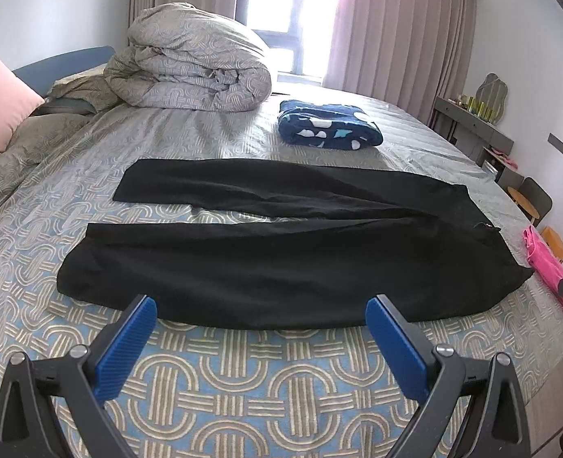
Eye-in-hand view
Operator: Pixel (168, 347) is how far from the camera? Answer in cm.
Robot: around 20.6 cm
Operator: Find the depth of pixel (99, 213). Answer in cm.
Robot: around 33.4 cm
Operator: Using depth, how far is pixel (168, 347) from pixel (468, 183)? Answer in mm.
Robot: around 862 mm
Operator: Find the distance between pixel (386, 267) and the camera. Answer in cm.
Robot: around 31.3 cm
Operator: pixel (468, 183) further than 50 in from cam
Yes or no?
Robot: no
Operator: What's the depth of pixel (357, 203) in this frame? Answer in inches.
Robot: around 16.1 in
